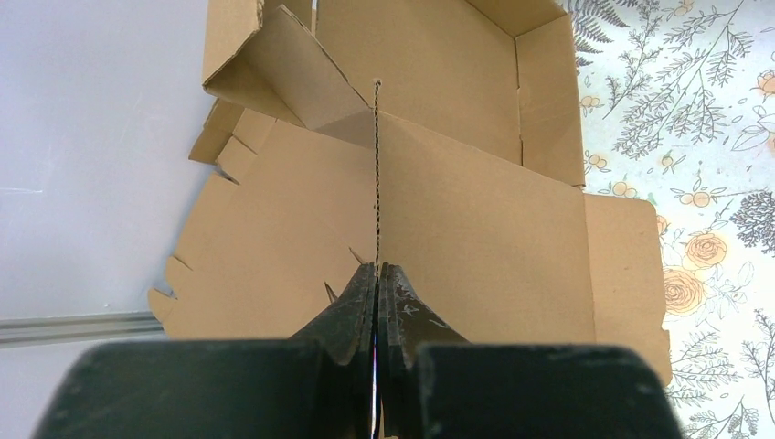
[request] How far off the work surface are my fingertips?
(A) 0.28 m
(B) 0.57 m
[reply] (A) 0.28 m
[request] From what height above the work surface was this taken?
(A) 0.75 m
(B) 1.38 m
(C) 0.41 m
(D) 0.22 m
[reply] (C) 0.41 m
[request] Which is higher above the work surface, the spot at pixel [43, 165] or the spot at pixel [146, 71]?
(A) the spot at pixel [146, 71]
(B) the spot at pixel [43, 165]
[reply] (B) the spot at pixel [43, 165]
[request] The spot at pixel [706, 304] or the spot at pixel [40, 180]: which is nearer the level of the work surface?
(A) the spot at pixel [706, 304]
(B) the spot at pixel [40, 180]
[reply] (A) the spot at pixel [706, 304]
